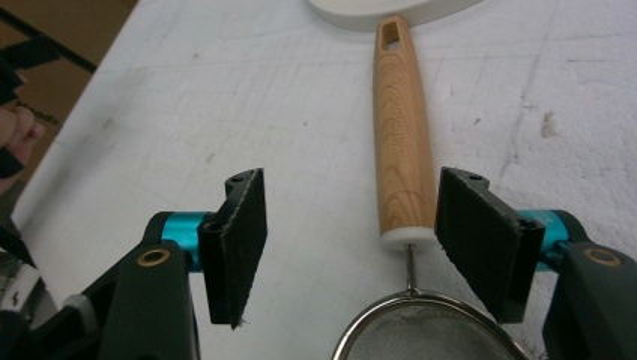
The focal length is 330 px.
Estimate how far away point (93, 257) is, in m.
0.28
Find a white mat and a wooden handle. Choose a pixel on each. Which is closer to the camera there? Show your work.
White mat: at (227, 98), depth ≈ 25.5 cm
Wooden handle: at (401, 135), depth ≈ 13.1 cm
Depths: 13.1 < 25.5
Closer: wooden handle
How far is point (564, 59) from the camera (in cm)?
12.5
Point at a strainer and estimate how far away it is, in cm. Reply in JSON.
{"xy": [412, 225], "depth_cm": 11.5}
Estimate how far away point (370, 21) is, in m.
0.19
